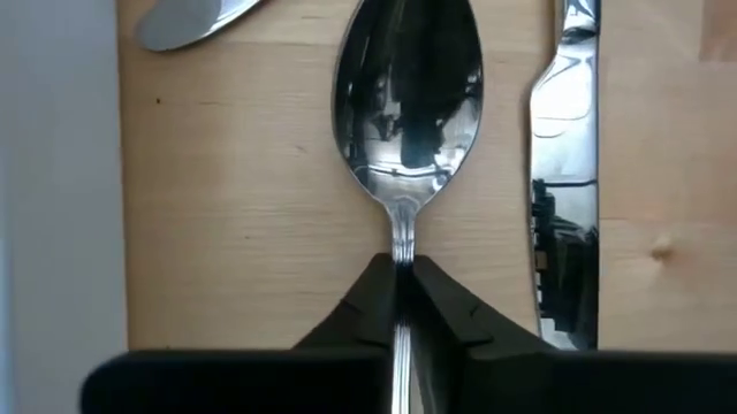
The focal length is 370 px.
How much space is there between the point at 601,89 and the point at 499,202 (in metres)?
0.042

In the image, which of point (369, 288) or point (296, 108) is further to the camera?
point (296, 108)

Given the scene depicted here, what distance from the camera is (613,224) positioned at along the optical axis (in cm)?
10.7

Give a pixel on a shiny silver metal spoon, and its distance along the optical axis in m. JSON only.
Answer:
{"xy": [405, 105], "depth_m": 0.095}

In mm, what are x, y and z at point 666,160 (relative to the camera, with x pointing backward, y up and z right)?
(-106, 13, 85)

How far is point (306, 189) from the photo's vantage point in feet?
0.338

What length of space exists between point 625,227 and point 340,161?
0.084 meters

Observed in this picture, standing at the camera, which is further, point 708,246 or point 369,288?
point 708,246

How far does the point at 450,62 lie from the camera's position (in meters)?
0.095

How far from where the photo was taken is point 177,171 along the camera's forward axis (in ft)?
0.332

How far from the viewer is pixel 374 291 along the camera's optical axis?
3.06 inches

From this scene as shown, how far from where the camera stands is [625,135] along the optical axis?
0.345ft

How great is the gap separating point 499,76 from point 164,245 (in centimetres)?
10.3

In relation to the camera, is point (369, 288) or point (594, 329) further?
point (594, 329)

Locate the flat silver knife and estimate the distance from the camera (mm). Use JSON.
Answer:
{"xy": [564, 173], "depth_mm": 105}

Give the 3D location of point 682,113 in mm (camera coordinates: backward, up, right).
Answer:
(-105, 27, 89)

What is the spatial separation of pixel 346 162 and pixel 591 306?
0.271ft

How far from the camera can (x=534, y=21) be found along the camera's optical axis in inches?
3.98

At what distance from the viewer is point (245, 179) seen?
102 millimetres
